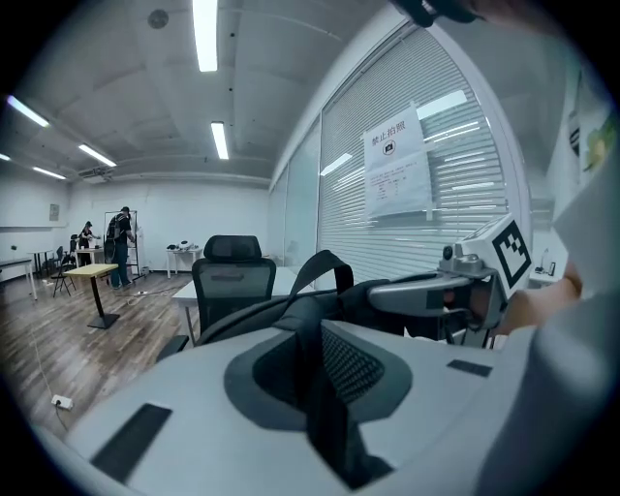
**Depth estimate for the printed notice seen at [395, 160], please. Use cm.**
48.0

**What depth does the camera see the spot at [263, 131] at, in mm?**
2669

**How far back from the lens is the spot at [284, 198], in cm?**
220.4

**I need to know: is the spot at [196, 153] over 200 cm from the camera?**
Yes.

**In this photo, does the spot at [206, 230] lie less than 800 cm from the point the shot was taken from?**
Yes.

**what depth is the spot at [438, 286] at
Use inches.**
4.1

